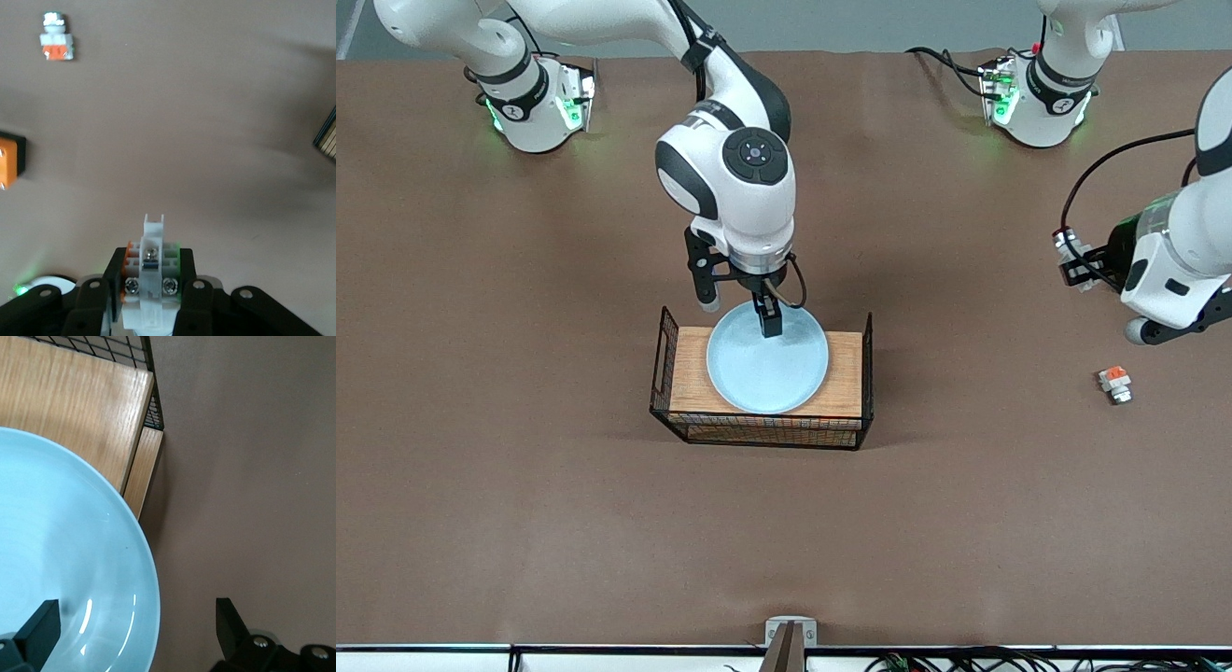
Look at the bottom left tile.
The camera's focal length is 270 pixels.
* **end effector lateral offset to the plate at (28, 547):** 6.0cm left.
